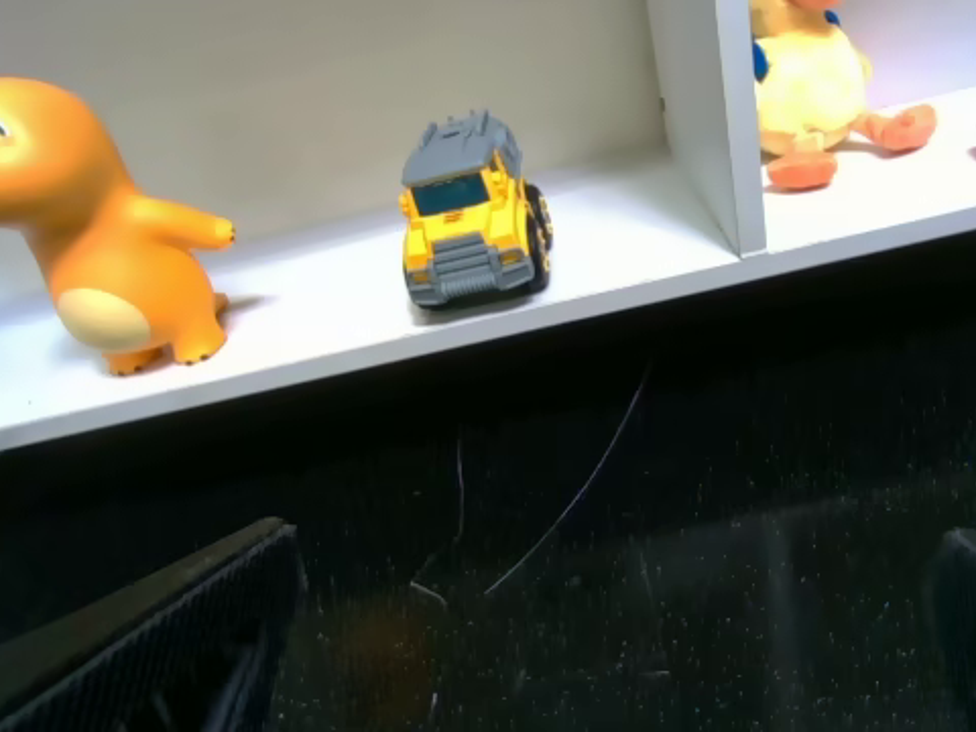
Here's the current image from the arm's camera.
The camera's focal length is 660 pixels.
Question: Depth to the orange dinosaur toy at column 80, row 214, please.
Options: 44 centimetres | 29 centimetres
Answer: 29 centimetres

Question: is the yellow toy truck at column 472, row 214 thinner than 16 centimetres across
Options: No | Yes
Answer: Yes

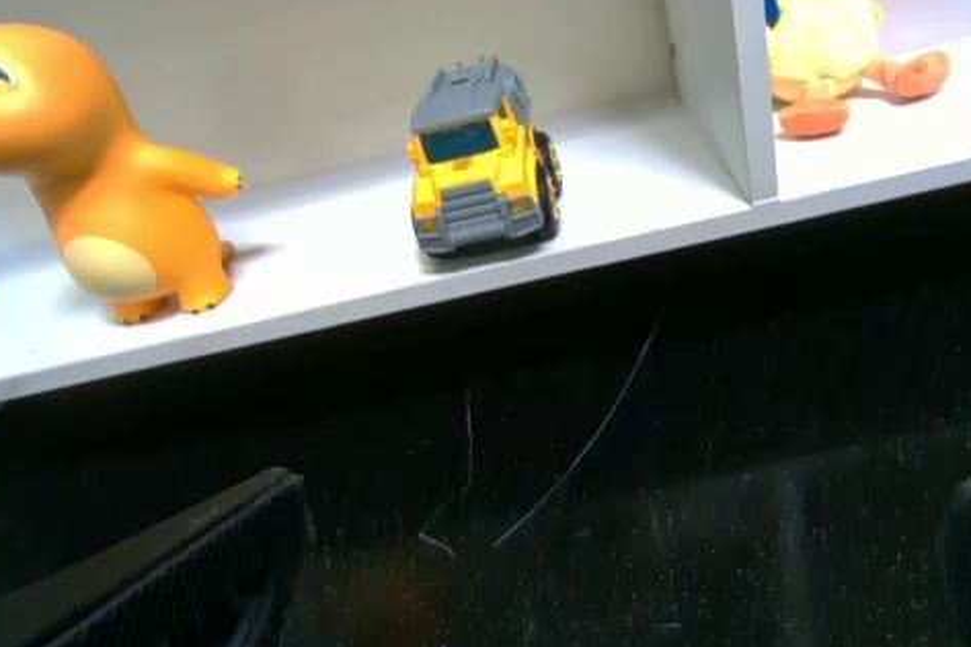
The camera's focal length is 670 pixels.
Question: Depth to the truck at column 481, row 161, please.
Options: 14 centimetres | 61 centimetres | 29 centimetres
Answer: 29 centimetres

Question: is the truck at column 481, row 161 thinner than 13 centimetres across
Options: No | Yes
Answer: Yes

